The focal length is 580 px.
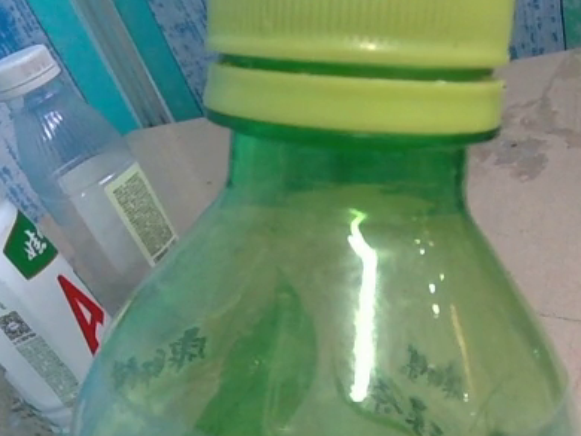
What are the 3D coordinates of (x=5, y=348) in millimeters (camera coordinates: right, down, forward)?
(-138, 63, 279)

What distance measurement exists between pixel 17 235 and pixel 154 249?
0.13 meters

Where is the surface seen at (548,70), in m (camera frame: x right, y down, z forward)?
(0.244, -0.138, 0.552)

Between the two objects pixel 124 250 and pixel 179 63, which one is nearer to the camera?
pixel 124 250

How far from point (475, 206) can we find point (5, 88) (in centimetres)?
31.3

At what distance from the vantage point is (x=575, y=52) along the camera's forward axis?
0.56m

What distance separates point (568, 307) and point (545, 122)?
0.22 meters

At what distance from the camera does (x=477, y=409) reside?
51 mm

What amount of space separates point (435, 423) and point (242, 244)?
0.03 metres

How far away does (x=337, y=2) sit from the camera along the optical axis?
0.155 ft

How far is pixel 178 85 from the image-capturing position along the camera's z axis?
0.85 m

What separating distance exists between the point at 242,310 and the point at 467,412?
0.02 m

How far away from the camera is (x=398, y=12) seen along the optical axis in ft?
0.15

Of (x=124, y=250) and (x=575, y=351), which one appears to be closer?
(x=575, y=351)

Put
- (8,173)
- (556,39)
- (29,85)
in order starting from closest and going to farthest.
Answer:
(29,85)
(556,39)
(8,173)

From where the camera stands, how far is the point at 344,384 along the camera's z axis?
0.05 meters

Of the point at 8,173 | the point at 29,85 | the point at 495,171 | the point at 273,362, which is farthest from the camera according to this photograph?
the point at 8,173

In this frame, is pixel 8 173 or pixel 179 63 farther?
pixel 179 63

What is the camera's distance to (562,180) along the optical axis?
40.7 cm

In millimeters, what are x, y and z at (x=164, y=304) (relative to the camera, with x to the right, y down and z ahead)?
(-14, 10, 67)

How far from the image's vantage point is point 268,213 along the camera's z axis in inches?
2.39

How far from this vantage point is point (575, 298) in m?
0.32

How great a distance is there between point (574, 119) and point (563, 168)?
71 millimetres
